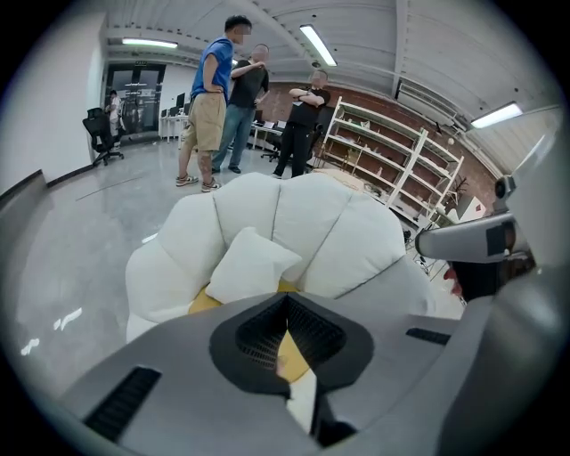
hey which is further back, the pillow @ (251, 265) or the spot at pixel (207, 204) spot at pixel (207, 204)
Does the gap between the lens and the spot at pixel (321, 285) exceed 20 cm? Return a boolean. true
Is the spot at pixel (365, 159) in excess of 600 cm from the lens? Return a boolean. false
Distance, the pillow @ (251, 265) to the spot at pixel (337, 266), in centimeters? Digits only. 23.5
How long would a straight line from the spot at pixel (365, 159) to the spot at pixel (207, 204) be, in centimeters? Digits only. 362.5
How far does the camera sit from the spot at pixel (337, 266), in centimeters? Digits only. 35.6
